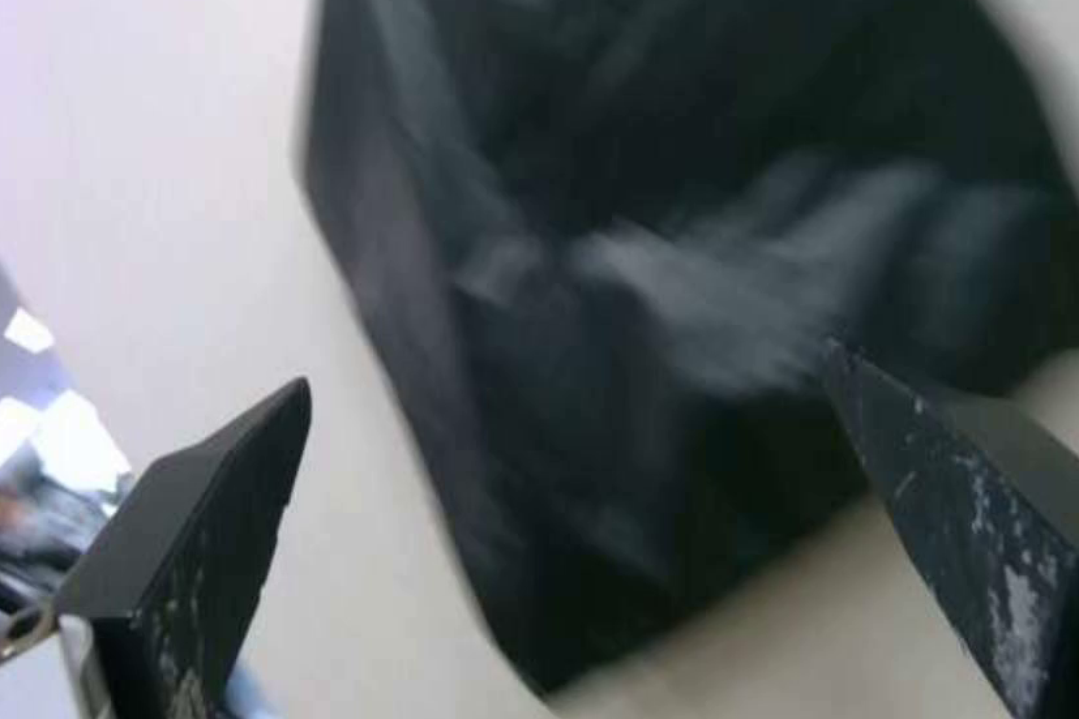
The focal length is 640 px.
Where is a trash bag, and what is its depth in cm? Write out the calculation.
Pixel: (672, 116)
Edges: (362, 318), (1005, 43)
Size in the image = √((1005 - 362)² + (318 - 43)²) = 699 px
True size ≈ 34.7 cm
Distance from the camera = focal length · true size / size in the image = 640 · 34.7 / 699 = 31.8 cm
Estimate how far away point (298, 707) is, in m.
0.65
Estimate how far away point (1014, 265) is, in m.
0.27
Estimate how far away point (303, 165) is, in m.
0.41
